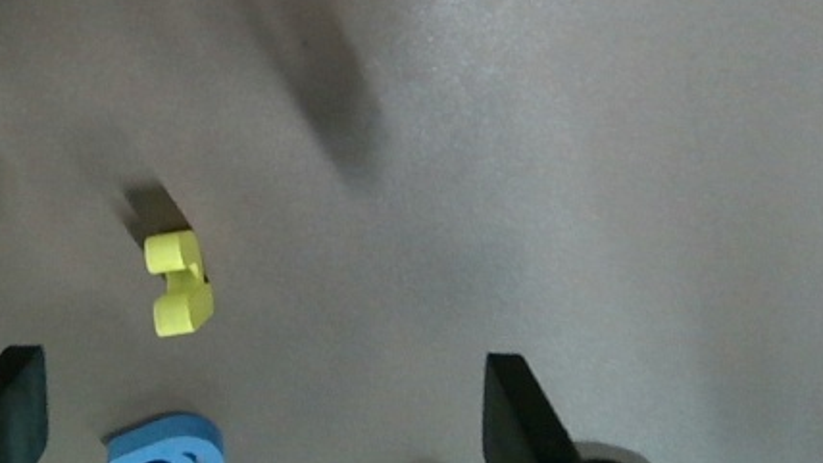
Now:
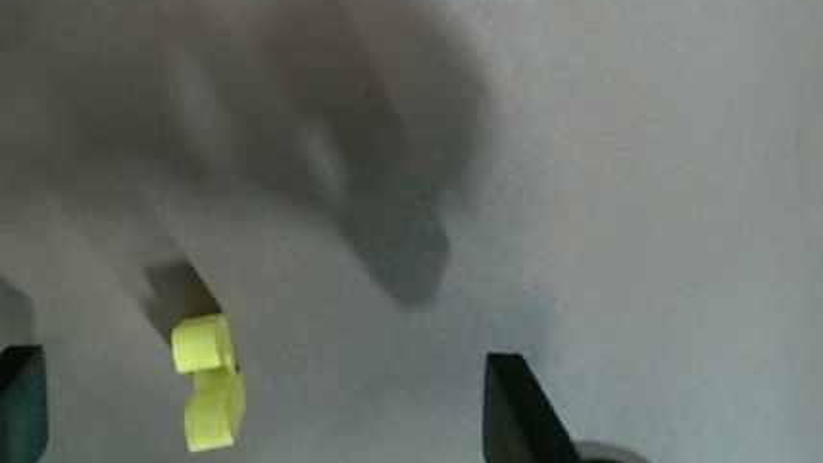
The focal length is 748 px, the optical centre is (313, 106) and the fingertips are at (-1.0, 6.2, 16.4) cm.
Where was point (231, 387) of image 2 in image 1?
[197, 289]
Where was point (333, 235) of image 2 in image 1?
[293, 164]
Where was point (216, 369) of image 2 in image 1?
[182, 272]
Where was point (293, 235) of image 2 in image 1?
[256, 163]
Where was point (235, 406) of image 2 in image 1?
[202, 306]
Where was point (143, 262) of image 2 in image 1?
[122, 184]
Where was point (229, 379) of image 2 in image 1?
[196, 283]
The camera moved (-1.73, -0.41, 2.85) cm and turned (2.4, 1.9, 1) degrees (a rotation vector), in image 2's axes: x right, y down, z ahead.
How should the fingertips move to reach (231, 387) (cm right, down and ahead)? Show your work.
In image 1: (197, 289)
Lens distortion: small
With the camera's turn undone = (197, 289) rotated by (-2.4, -1.9, -1) degrees = (174, 326)
Parallax in y = 326 − 387 = -61 px
Pixels from centre = 326 − 106 = 220 px
Depth = (focal length × move down − pixels from centre × move ahead) ÷ parallax = (748 × (-0.41) − 220 × 2.85) ÷ (-61) = (-306.68 − 627) ÷ (-61) = -933.68 ÷ (-61) = 15.3 cm
Right of the camera = (x − centre x) × depth ÷ focal length = (231 − 313) × 15.3 ÷ 748 = -1.7 cm
Down from the camera = (y − centre y) × depth ÷ focal length = (387 − 106) × 15.3 ÷ 748 = 5.7 cm
From the fingertips = (right, down, depth) − fingertips = (-1.7, 5.7, 15.3) − (-1.0, 6.2, 16.4) = (-0.7, -0.5, -1.1) cm
Would the fingertips close on that exact spot? yes
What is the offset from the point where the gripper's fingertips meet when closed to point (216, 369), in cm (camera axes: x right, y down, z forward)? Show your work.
In image 1: (182, 272)
Lens distortion: small
With the camera's turn undone = (182, 272) rotated by (-2.4, -1.9, -1) degrees = (158, 309)
Parallax in y = 309 − 369 = -60 px
Pixels from centre = 309 − 106 = 203 px
Depth = (focal length × move down − pixels from centre × move ahead) ÷ parallax = (748 × (-0.41) − 203 × 2.85) ÷ (-60) = (-306.68 − 578.55) ÷ (-60) = -885.23 ÷ (-60) = 14.8 cm
Right of the camera = (x − centre x) × depth ÷ focal length = (216 − 313) × 14.8 ÷ 748 = -1.9 cm
Down from the camera = (y − centre y) × depth ÷ focal length = (369 − 106) × 14.8 ÷ 748 = 5.2 cm
From the fingertips = (right, down, depth) − fingertips = (-1.9, 5.2, 14.8) − (-1.0, 6.2, 16.4) = (-0.9, -1.0, -1.6) cm
Would the fingertips close on that exact spot? maybe
